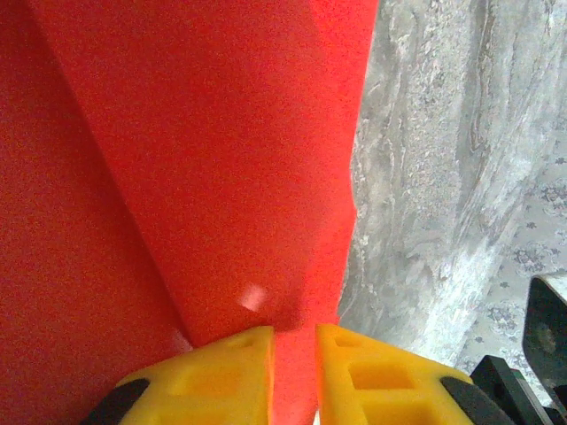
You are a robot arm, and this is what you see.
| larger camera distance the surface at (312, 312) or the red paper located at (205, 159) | The surface at (312, 312). |
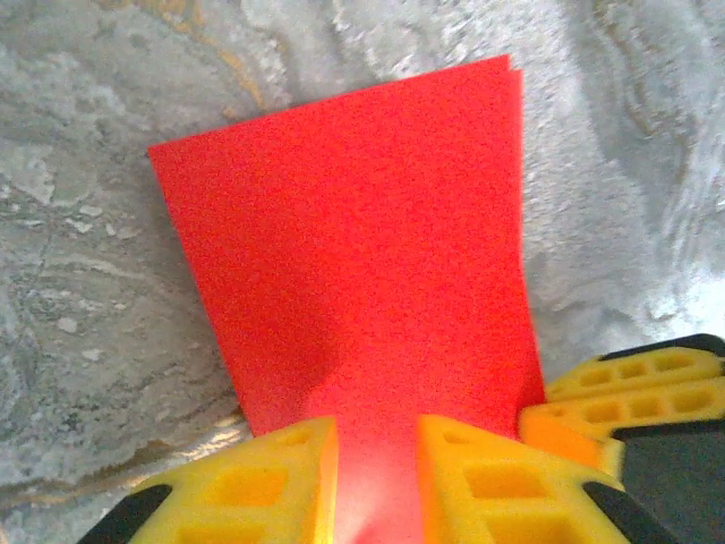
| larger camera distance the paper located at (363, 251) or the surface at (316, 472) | The paper located at (363, 251). |
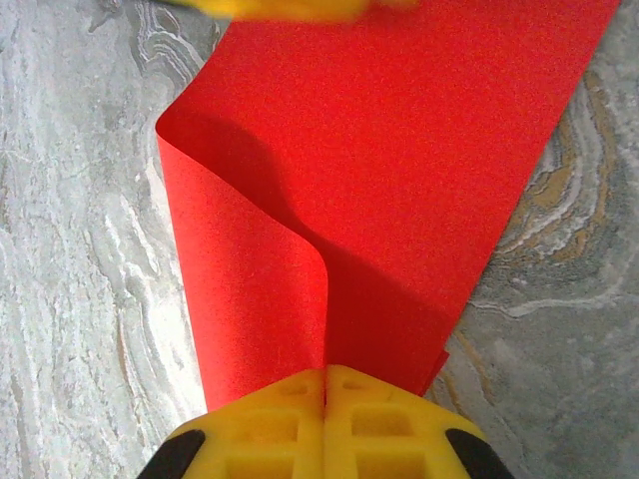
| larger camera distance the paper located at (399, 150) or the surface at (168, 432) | The surface at (168, 432). |
